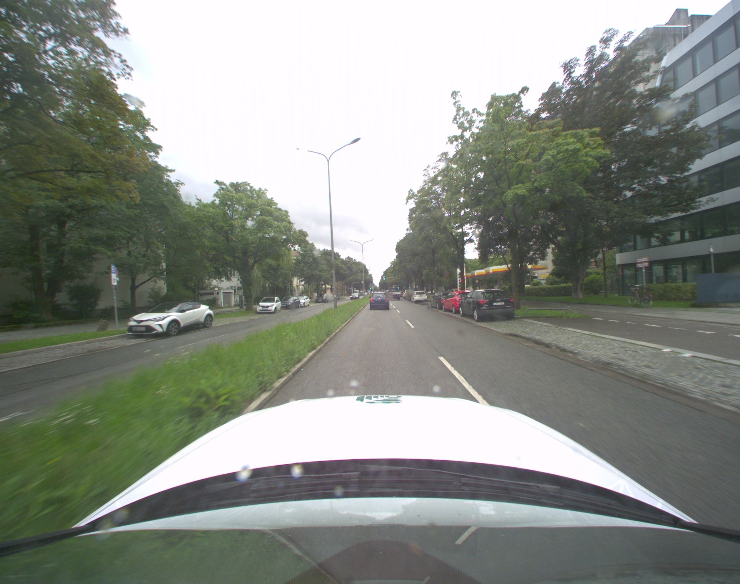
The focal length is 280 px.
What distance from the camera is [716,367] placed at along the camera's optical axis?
4.93m

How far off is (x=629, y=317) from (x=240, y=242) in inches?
1136

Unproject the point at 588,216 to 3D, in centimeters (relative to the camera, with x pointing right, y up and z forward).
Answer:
(1453, 498, 1885)

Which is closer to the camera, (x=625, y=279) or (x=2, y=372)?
(x=2, y=372)

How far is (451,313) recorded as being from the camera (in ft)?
59.1

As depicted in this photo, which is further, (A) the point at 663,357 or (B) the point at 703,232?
(B) the point at 703,232

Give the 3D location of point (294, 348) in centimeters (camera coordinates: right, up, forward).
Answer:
(-167, -119, 576)

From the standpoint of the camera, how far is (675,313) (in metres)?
10.8

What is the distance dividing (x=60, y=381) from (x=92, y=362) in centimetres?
219

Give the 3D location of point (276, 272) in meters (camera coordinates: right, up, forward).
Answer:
(-12.32, 2.23, 34.42)

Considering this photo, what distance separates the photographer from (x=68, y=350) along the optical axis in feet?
31.6

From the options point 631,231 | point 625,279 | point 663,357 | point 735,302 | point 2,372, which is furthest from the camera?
point 625,279

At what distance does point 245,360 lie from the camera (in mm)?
4402

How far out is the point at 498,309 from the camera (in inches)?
506

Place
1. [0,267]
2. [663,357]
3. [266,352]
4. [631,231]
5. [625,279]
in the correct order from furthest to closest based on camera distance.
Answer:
[625,279], [0,267], [631,231], [663,357], [266,352]

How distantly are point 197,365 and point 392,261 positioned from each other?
6987 centimetres

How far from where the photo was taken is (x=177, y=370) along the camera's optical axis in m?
3.95

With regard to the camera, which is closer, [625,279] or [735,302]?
[735,302]

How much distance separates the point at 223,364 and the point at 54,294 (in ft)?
75.5

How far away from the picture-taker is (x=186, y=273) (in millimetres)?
25001

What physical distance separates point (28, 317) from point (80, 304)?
11.9ft

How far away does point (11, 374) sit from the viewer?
664 cm

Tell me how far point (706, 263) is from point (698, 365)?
2795cm
